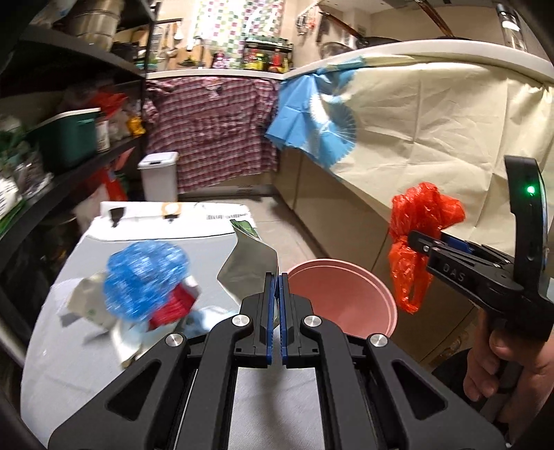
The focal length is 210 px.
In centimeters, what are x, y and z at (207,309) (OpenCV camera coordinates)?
(-9.8, 11.8, 27.2)

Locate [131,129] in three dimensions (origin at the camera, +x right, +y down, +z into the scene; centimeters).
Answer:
(-80.1, -52.3, 87.7)

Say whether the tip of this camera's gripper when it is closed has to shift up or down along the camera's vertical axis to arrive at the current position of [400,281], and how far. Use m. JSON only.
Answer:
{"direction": "down", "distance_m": 0.021}

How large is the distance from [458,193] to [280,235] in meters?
0.873

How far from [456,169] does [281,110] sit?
2.648 feet

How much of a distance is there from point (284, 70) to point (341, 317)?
5.545ft

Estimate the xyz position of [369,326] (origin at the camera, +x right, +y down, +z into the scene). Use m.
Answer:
(0.214, 0.234, 0.422)

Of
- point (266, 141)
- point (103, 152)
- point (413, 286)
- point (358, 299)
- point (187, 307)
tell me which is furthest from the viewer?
point (266, 141)

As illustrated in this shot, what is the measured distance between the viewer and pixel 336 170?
0.576m

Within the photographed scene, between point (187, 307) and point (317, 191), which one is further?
point (317, 191)

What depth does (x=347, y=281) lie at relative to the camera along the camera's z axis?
0.485 meters

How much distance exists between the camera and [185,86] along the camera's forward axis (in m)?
0.906

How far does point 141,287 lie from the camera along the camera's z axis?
0.600 feet

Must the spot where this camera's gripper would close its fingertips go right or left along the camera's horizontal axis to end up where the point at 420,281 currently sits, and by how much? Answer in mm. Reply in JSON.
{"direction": "right", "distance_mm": 145}

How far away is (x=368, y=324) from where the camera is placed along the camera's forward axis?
0.426 metres

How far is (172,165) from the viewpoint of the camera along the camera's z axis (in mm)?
964

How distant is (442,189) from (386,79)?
0.288 m

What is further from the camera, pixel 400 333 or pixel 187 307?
pixel 400 333

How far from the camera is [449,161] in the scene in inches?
10.88

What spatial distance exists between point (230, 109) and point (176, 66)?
0.711 m

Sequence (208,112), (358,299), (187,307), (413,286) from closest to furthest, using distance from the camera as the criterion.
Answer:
(413,286) → (187,307) → (358,299) → (208,112)

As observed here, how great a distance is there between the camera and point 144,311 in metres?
0.176

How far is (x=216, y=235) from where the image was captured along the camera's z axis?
45.9 centimetres

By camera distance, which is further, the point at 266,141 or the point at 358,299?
the point at 266,141

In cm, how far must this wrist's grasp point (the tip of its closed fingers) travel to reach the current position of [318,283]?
39.6

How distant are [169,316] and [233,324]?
217mm

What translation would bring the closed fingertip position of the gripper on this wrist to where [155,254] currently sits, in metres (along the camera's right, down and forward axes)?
(-0.141, -0.001, 0.086)
